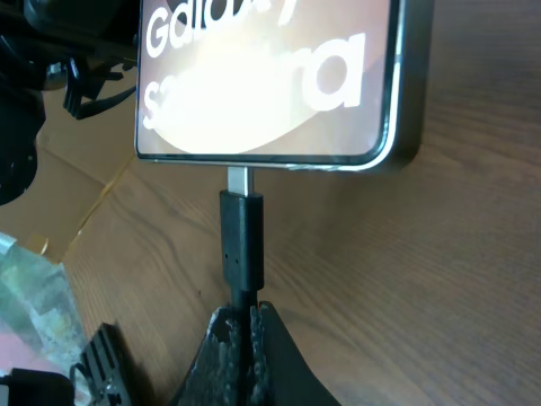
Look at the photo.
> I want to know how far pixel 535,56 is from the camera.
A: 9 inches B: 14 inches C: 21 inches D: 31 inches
B
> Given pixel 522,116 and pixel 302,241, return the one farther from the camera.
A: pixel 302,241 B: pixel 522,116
A
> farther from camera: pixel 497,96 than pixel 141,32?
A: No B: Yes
B
